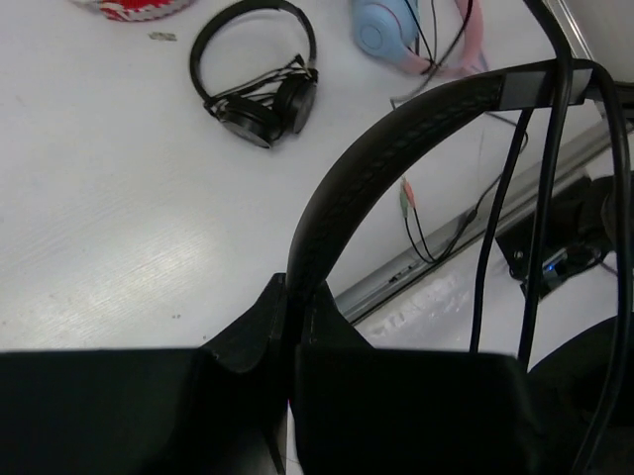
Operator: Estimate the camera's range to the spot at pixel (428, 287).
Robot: 526 mm
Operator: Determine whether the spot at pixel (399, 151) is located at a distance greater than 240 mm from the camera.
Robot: nope
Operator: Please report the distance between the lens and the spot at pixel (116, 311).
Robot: 433 mm
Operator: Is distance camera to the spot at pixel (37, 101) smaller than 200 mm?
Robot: nope
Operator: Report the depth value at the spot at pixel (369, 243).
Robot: 512 mm
